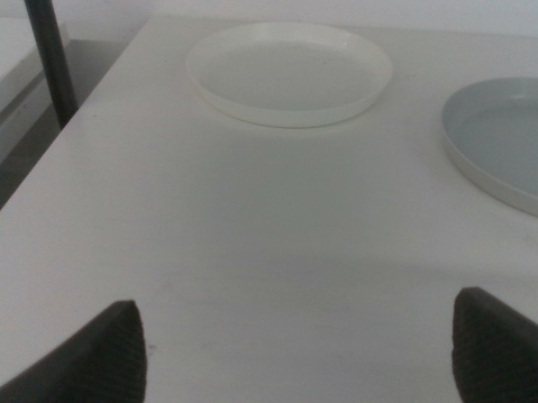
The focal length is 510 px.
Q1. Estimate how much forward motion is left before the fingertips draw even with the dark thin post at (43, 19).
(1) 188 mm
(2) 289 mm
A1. 2

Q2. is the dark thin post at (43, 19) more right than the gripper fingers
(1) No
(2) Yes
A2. 1

